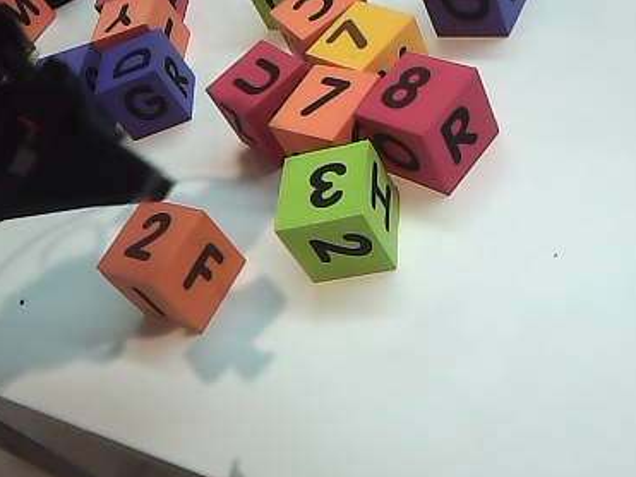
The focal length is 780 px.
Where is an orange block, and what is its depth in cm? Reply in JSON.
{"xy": [174, 263], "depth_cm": 41.3}
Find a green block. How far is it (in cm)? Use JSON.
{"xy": [336, 210], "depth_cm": 38.5}
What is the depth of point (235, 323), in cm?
43.4
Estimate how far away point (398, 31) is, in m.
0.455
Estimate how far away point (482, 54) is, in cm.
48.8
